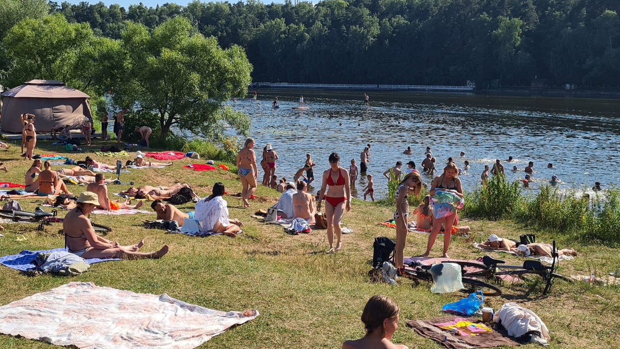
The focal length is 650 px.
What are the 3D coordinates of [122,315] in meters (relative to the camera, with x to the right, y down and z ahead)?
(-2.05, 1.54, 7.01)

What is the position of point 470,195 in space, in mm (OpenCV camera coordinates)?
(4400, 578, 18149)

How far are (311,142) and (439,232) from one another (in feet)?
93.3

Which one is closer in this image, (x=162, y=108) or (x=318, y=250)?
(x=318, y=250)

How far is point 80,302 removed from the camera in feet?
24.2

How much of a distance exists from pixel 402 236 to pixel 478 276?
130cm

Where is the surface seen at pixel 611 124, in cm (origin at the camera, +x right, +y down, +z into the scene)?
(2310, -382, 5102)

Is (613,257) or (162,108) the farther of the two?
(162,108)

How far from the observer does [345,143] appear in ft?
132

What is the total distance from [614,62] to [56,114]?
71994 mm

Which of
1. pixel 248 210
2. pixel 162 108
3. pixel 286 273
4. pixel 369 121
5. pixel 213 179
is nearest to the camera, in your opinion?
pixel 286 273

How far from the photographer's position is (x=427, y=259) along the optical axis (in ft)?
34.9

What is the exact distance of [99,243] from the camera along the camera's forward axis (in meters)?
9.33

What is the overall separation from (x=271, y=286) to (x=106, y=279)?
216 centimetres

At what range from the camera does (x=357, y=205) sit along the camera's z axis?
18186 mm

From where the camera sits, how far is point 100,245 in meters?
9.32

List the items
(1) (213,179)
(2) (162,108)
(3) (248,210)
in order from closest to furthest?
(3) (248,210), (1) (213,179), (2) (162,108)

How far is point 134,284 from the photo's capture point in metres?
8.20

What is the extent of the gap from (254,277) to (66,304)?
8.09 ft

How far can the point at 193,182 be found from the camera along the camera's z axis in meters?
18.7

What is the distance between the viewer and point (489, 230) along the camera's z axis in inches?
576

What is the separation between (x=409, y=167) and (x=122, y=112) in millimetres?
12929

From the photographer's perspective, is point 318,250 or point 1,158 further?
point 1,158
